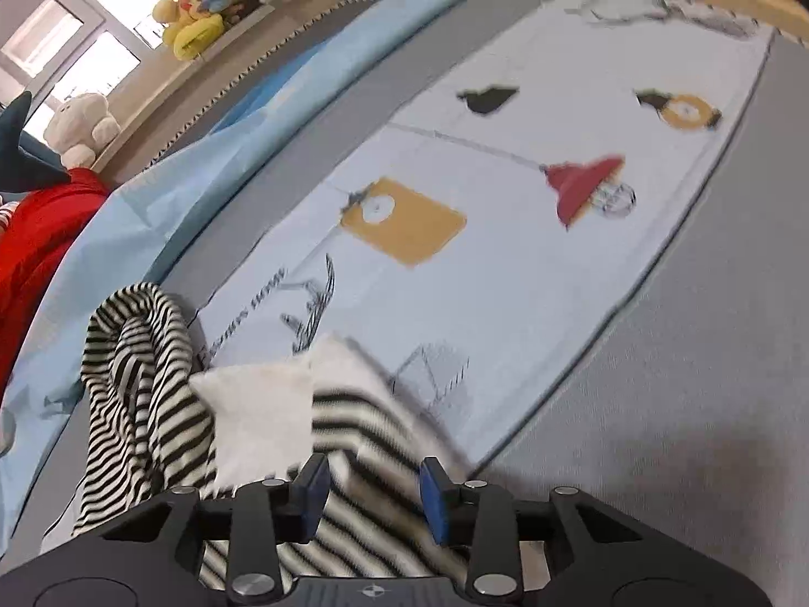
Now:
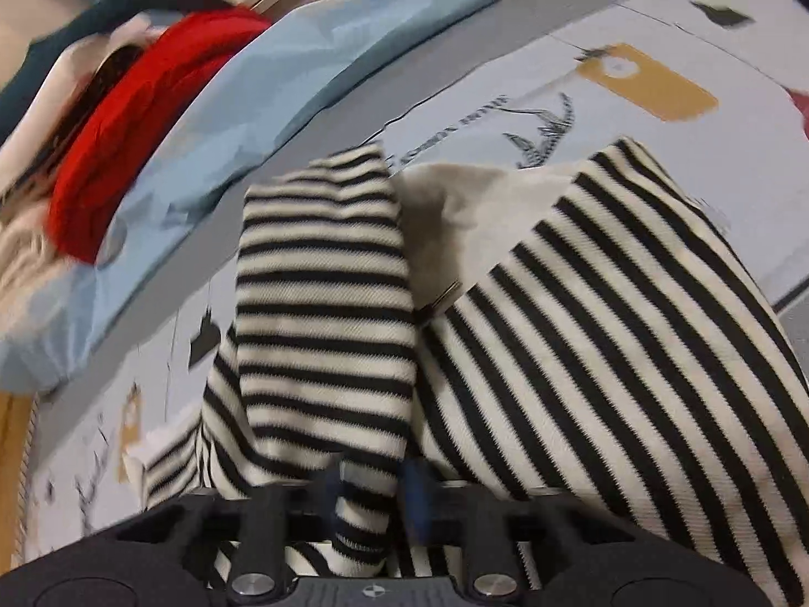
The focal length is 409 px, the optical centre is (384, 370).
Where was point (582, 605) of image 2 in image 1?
on the gripper
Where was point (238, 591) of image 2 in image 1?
on the gripper
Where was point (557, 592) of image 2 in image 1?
on the gripper
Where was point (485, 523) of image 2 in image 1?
on the gripper
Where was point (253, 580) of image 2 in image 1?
on the gripper
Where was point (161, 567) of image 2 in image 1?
on the gripper
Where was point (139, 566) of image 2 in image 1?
on the gripper
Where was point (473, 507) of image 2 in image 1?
on the gripper
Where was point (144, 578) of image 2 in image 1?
on the gripper
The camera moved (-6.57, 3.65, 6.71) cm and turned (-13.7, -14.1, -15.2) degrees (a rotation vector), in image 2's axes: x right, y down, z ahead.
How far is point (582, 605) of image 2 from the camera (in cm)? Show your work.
Match in image 1: it moves with the camera, so can't triangulate
Depth by eye: about 4.8 cm
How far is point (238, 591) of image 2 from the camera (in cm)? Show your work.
Match in image 1: it moves with the camera, so can't triangulate
Depth by eye: about 5.3 cm
